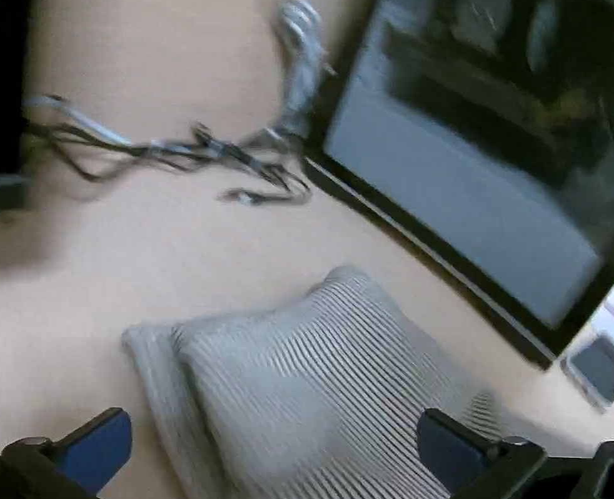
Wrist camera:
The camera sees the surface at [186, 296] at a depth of 299 millimetres.
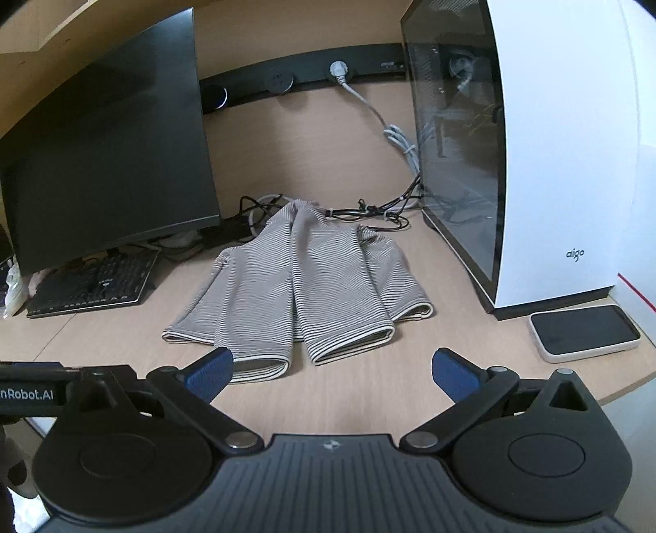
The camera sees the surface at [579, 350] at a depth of 219 millimetres.
